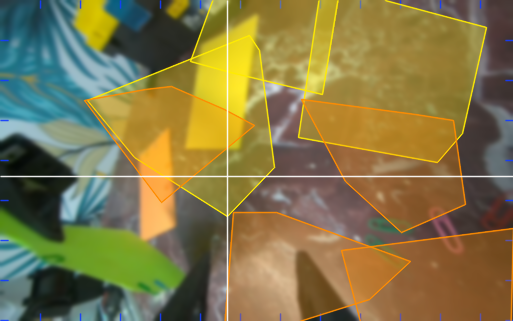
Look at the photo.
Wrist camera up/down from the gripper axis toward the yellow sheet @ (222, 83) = up
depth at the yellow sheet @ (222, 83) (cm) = 32.4
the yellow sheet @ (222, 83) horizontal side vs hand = left
